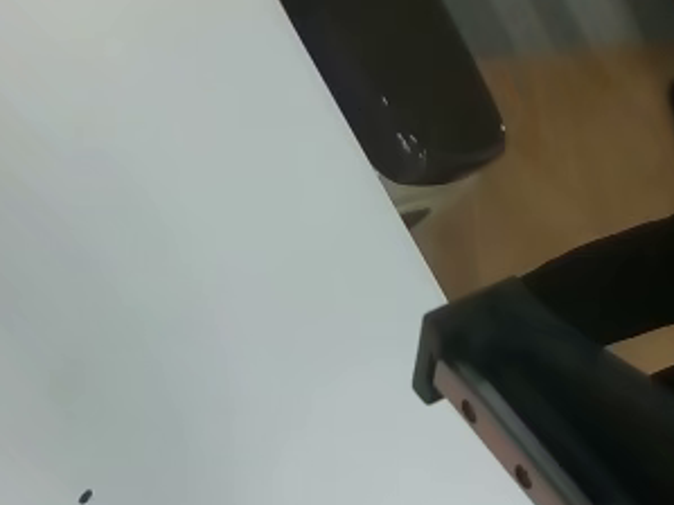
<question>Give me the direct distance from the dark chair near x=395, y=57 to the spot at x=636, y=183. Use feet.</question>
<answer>Approximately 5.6 ft.</answer>
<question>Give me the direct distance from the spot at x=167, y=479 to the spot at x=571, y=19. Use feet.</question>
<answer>Approximately 8.7 ft.</answer>
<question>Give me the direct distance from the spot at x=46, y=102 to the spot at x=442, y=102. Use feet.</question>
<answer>Approximately 2.3 ft.</answer>
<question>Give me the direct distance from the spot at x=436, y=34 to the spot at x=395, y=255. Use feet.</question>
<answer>Approximately 2.1 ft.</answer>
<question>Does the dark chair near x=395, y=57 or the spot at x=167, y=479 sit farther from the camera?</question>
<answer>The dark chair near x=395, y=57 sits farther back.</answer>
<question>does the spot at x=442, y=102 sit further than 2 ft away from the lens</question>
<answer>Yep.</answer>
